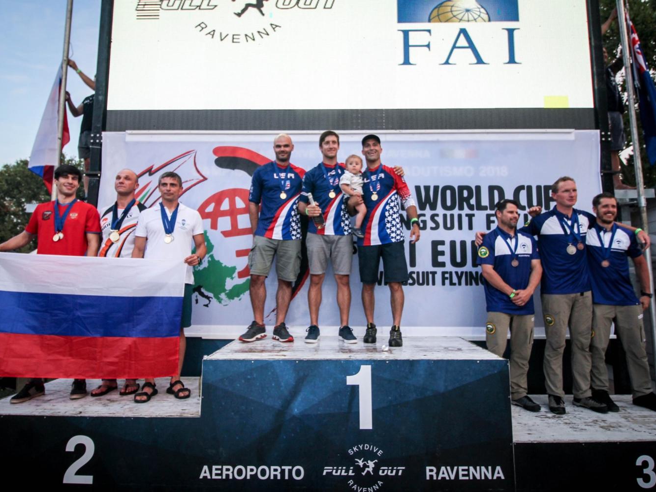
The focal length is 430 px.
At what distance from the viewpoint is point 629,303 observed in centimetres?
357

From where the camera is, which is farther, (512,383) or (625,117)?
(625,117)

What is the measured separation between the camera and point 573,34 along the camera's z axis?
432 cm

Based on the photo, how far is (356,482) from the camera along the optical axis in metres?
2.65

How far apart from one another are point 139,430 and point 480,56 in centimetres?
445

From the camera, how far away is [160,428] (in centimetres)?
277

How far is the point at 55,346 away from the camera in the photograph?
329cm

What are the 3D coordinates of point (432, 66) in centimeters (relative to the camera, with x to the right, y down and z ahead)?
(106, -182, 432)

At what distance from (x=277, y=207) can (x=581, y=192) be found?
2.96 meters

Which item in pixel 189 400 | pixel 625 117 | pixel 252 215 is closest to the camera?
pixel 189 400

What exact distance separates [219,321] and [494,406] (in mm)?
2569

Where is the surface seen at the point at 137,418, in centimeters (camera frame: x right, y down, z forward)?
(-125, 113, 280)

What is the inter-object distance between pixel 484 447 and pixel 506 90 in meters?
3.38

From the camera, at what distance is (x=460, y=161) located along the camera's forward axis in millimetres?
4253

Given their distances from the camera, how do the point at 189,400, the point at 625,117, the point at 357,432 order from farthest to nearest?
the point at 625,117 → the point at 189,400 → the point at 357,432

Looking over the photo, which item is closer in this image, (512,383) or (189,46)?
(512,383)

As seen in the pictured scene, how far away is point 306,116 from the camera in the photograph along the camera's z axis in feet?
14.2

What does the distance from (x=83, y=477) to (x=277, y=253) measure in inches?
82.6

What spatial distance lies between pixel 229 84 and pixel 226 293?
2.12 metres

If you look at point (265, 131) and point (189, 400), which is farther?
point (265, 131)

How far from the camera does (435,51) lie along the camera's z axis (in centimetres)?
433

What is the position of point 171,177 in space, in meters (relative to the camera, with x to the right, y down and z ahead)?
(-1.32, -0.57, 3.59)

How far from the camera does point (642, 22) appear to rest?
11002 millimetres
